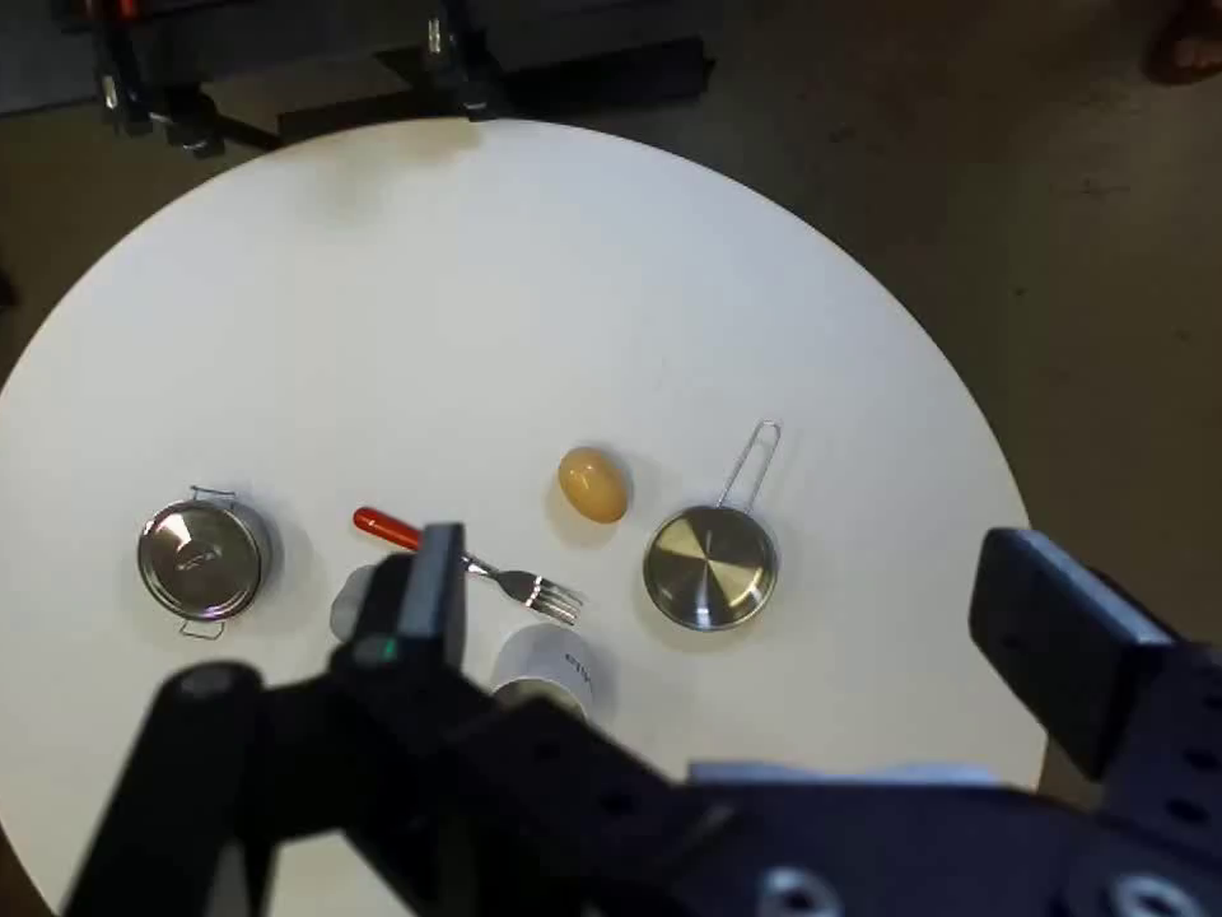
Query: In the real world, how wide is the egg, in centimetres? A rough figure will do. Answer in a sentence.
Result: A grasp on the egg requires a jaw opening of about 6 cm.
Query: How far away from the viewer does the silver pan sit, in centimetres? A rough figure will do. Answer in a sentence.
Result: The distance from the camera to the silver pan is 70 cm.
